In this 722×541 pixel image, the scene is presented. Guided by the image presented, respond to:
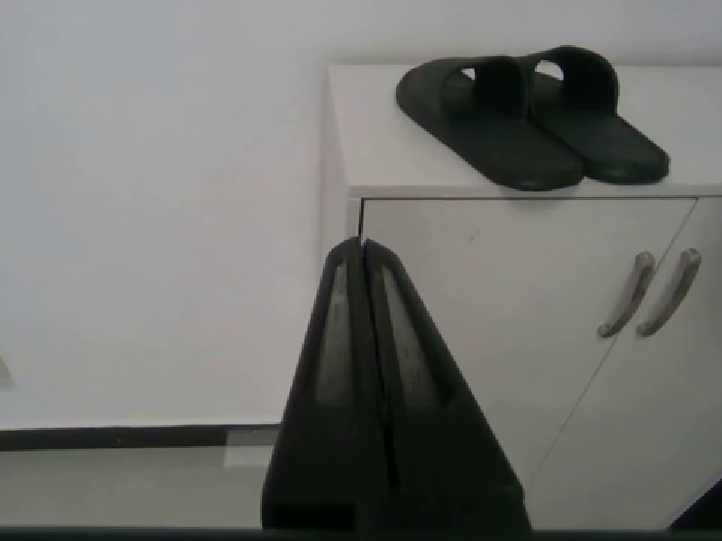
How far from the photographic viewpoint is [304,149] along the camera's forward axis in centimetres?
53.5

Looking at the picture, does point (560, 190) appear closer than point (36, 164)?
Yes

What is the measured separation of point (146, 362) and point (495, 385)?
51.9 cm

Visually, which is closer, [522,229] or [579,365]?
[522,229]

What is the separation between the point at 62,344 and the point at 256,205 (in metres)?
0.367

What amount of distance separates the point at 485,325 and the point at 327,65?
0.300 m

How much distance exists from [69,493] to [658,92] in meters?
0.961

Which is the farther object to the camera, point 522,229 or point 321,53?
point 321,53

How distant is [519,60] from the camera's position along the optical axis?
357mm

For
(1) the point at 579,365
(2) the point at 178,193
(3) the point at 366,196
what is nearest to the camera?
(3) the point at 366,196

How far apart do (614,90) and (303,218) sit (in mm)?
340

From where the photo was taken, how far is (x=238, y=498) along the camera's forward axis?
0.790 m

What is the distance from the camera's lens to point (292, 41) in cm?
47.3

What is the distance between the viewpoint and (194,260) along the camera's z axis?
0.606m

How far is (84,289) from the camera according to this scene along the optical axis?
0.610m

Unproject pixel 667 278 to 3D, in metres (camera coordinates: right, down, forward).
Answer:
(0.223, 0.006, 0.375)

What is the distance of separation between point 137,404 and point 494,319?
2.067 ft

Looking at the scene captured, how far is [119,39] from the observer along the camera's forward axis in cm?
44.6

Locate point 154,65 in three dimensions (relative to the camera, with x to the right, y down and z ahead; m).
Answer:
(-0.203, -0.201, 0.464)

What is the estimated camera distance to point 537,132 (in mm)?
340

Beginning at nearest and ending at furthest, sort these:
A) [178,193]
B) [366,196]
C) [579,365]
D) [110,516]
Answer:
1. [366,196]
2. [579,365]
3. [178,193]
4. [110,516]

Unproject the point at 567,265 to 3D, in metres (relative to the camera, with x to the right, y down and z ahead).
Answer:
(0.142, -0.004, 0.352)

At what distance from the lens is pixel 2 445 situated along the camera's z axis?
0.773 metres
